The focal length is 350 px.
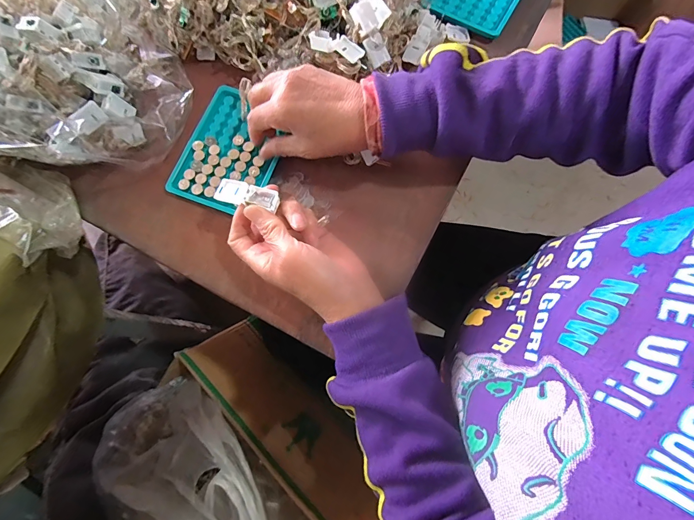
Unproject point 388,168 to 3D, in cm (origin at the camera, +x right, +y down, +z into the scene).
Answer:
(4.2, -9.4, 35.9)

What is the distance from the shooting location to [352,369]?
0.275m

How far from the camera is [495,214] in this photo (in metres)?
1.114

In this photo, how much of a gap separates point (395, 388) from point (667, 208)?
213mm

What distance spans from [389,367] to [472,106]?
0.208 m

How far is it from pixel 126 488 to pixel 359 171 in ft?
1.858

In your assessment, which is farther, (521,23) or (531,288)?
(521,23)

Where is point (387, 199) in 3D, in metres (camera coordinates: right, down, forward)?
(0.041, -0.060, 0.349)

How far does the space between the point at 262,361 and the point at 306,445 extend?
15.1 centimetres

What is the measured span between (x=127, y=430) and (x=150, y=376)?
0.484 ft

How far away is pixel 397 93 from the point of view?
278 mm

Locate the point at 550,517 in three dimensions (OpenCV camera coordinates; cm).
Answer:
(10.1, 12.7, 17.4)

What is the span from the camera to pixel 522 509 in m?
0.187

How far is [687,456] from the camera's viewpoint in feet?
0.458

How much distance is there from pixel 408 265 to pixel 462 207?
0.855 meters

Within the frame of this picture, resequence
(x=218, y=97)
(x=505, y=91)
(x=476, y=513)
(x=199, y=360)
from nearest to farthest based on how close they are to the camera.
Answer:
(x=476, y=513) → (x=505, y=91) → (x=218, y=97) → (x=199, y=360)

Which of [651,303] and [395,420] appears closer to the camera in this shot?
[651,303]

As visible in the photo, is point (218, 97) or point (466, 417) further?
point (218, 97)

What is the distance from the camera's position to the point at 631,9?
3.739 ft

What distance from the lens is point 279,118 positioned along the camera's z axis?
0.286 meters

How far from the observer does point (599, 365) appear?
18.5 centimetres

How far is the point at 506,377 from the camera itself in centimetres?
24.9

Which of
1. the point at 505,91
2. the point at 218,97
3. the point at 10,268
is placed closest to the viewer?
the point at 505,91
